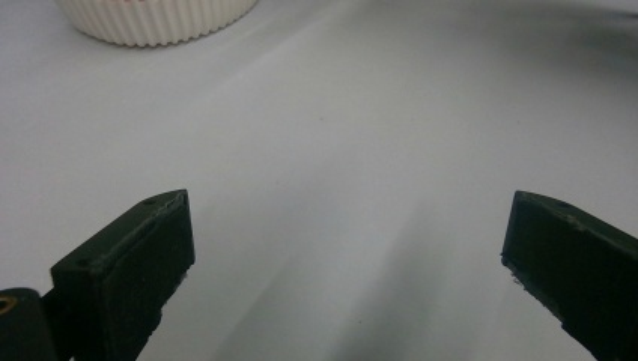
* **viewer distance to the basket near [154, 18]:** 0.20 m
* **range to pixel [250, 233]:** 0.15 m
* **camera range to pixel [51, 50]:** 0.21 m
